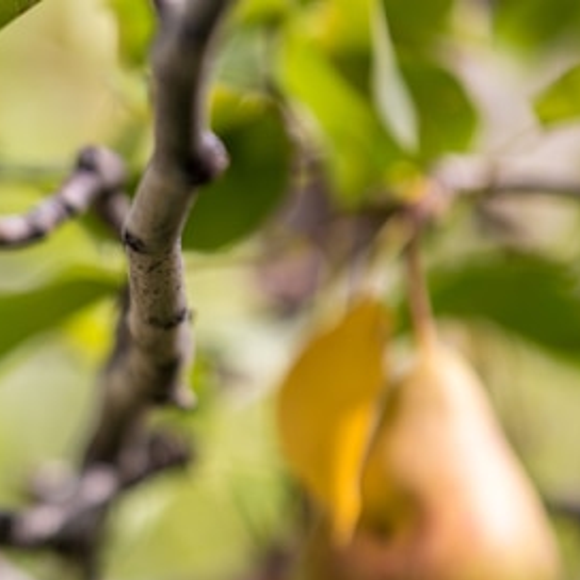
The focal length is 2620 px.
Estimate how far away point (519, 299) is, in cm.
74.5
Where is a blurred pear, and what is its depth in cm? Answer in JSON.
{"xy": [433, 553], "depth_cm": 63.5}
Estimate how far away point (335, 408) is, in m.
0.648
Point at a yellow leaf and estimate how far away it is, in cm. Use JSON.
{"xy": [335, 410], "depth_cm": 64.7}
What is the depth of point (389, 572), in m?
0.637
